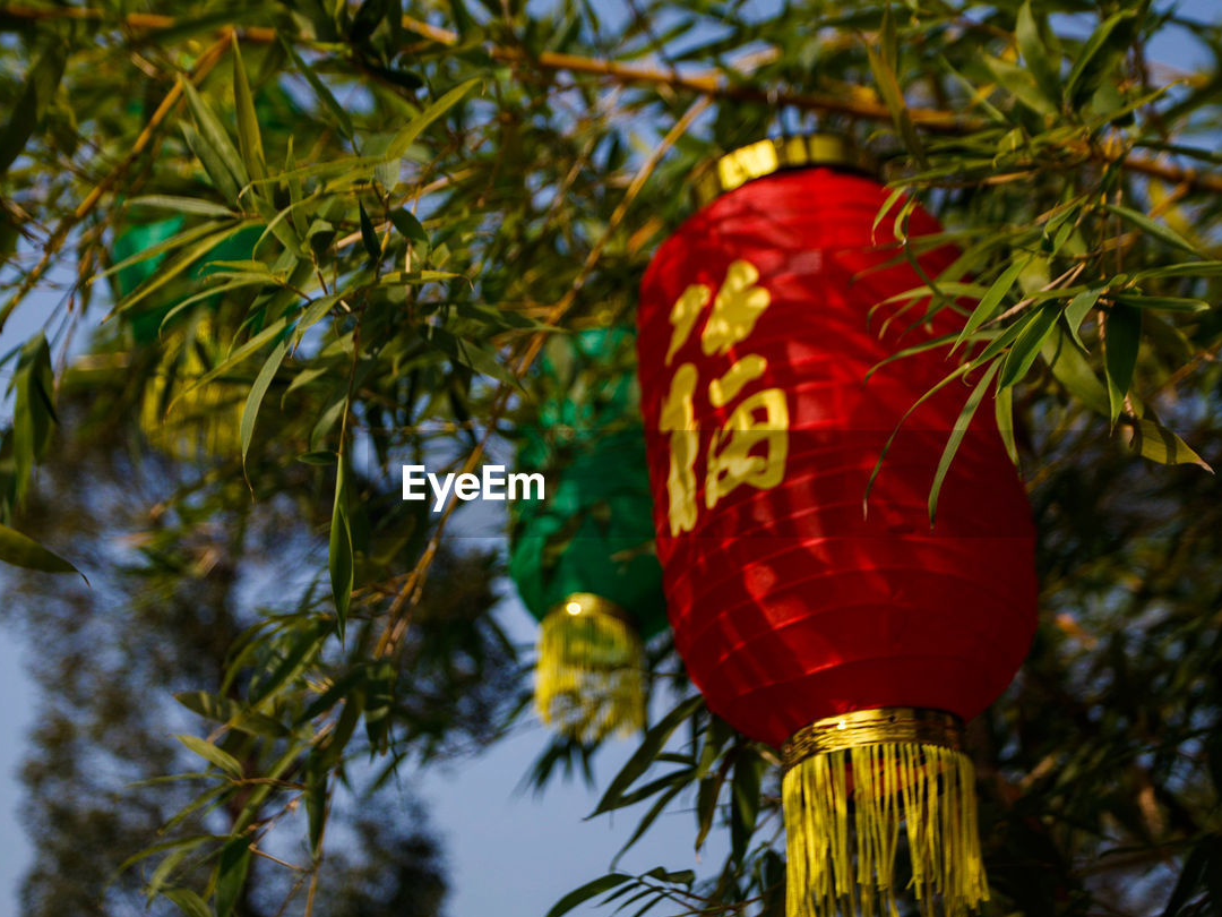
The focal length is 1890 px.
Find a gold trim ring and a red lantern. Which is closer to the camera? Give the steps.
Gold trim ring: at (777, 161), depth ≈ 114.3 cm
Red lantern: at (811, 531), depth ≈ 99.2 cm
Depths: 99.2 < 114.3
Closer to the camera: red lantern
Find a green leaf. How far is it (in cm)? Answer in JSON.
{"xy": [341, 549], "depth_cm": 102.8}
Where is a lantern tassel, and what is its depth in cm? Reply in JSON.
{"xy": [869, 822], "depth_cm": 98.2}
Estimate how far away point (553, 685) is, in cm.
130.0
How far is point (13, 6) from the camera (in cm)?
130.1
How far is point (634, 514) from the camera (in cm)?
136.3
